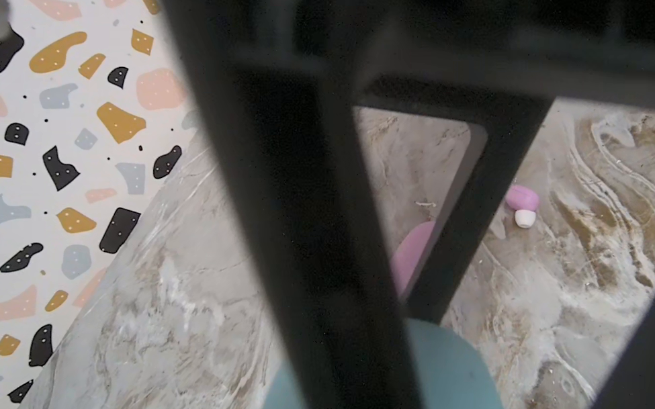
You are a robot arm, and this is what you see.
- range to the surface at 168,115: 62.2 centimeters
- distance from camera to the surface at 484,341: 25.8 centimeters
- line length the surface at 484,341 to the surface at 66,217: 50.8 centimeters
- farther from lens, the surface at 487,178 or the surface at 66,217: the surface at 66,217
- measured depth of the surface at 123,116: 58.9 centimeters
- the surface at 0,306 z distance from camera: 54.7 centimeters
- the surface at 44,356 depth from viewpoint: 58.3 centimeters
